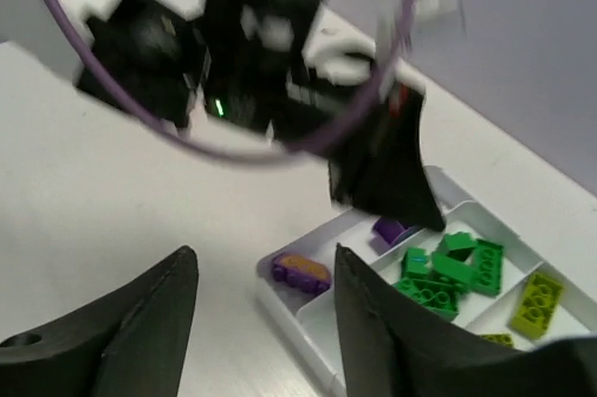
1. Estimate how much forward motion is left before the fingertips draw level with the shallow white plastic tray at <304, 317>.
122 mm
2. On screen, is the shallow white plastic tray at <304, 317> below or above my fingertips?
below
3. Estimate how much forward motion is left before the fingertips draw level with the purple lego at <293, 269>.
166 mm
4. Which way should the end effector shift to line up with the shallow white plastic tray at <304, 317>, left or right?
right
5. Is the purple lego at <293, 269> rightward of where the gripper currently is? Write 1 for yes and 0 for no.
1
